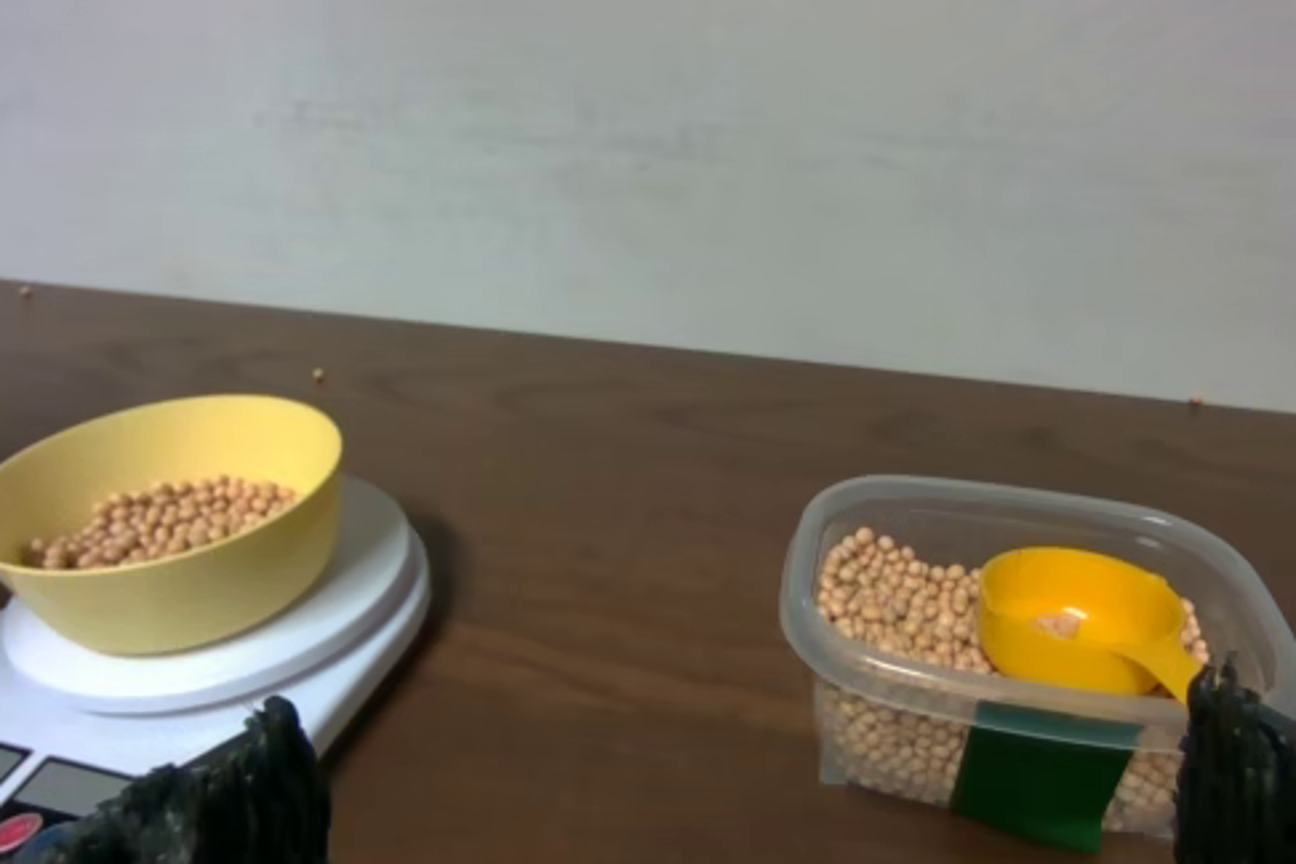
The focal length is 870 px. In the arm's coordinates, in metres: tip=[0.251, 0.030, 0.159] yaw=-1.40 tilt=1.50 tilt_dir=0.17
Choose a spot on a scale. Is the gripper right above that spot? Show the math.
Scale: at (30, 721)
Spot straight below the gripper: below the picture
Offset right in the picture ≈ -0.233 m
Offset up in the picture ≈ 0.148 m
Picture right, in the arm's axes = (cos(yaw), sin(yaw)) = (cos(-1.40), sin(-1.40)) = (0.170, -0.985)
Picture up, in the arm's axes = (-sin(yaw), cos(yaw)) = (0.985, 0.170)
Move = offset right × picture right + offset up × picture up = -0.233 × (0.170, -0.985) + 0.148 × (0.985, 0.170) = (0.106, 0.255) m
Goal = tip + move = (0.251, 0.030) + (0.106, 0.255) = (0.357, 0.285) m
Length of the move = √(0.106² + 0.255²) = 0.276 m
Lined up (within 0.02 m)? 0.276 ≥ 0.02, so no
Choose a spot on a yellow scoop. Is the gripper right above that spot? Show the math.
Yellow scoop: at (1078, 628)
Spot straight below the gripper: below the picture
Offset right in the picture ≈ 0.121 m
Offset up in the picture ≈ 0.167 m
Picture right, in the arm's axes = (cos(yaw), sin(yaw)) = (cos(-1.40), sin(-1.40)) = (0.170, -0.985)
Picture up, in the arm's axes = (-sin(yaw), cos(yaw)) = (0.985, 0.170)
Move = offset right × picture right + offset up × picture up = 0.121 × (0.170, -0.985) + 0.167 × (0.985, 0.170) = (0.185, -0.091) m
Goal = tip + move = (0.251, 0.030) + (0.185, -0.091) = (0.436, -0.061) m
Length of the move = √(0.185² + (-0.091)²) = 0.206 m
Lined up (within 0.02 m)? 0.206 ≥ 0.02, so no
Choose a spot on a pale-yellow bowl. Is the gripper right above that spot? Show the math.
Pale-yellow bowl: at (166, 604)
Spot straight below the gripper: below the picture
Offset right in the picture ≈ -0.176 m
Offset up in the picture ≈ 0.151 m
Picture right, in the arm's axes = (cos(yaw), sin(yaw)) = (cos(-1.40), sin(-1.40)) = (0.170, -0.985)
Picture up, in the arm's axes = (-sin(yaw), cos(yaw)) = (0.985, 0.170)
Move = offset right × picture right + offset up × picture up = -0.176 × (0.170, -0.985) + 0.151 × (0.985, 0.170) = (0.119, 0.199) m
Goal = tip + move = (0.251, 0.030) + (0.119, 0.199) = (0.370, 0.229) m
Length of the move = √(0.119² + 0.199²) = 0.232 m
Lined up (within 0.02 m)? 0.232 ≥ 0.02, so no
